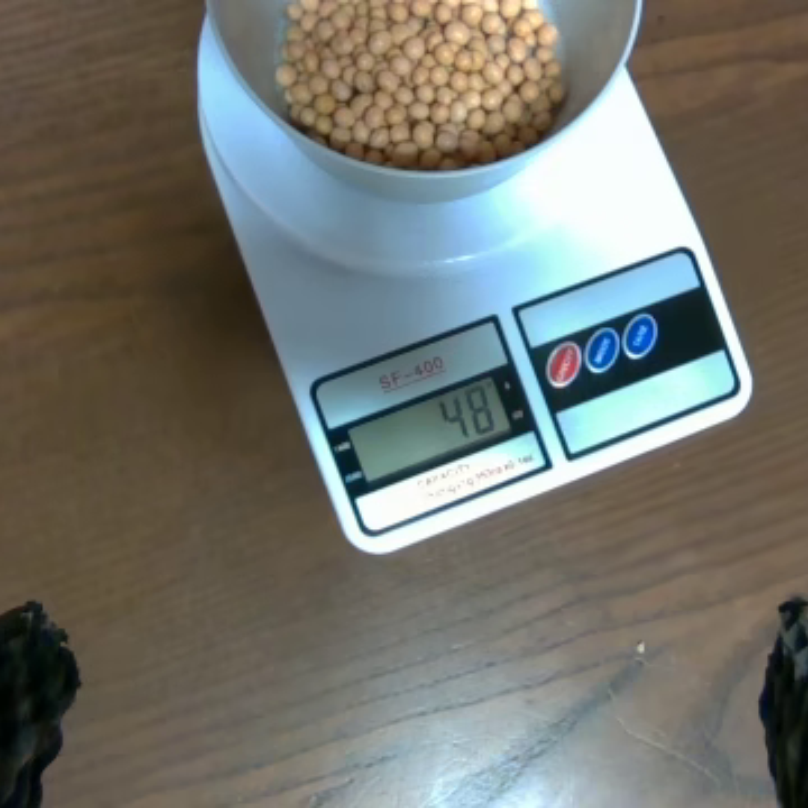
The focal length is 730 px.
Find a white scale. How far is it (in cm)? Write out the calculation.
Location: (503, 335)
Edge pixels: (261, 302), (662, 157)
Size in pixels = √((662 − 261)² + (302 − 157)²) = 426 px
Real size ≈ 15.1 cm
Distance from the camera = focal length × real size ÷ size in pixels = 730 × 15.1 ÷ 426 = 25.9 cm
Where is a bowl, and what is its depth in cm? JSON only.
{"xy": [613, 32], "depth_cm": 20.4}
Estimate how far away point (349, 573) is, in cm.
25.6
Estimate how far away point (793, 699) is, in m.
0.090
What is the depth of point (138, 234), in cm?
26.6
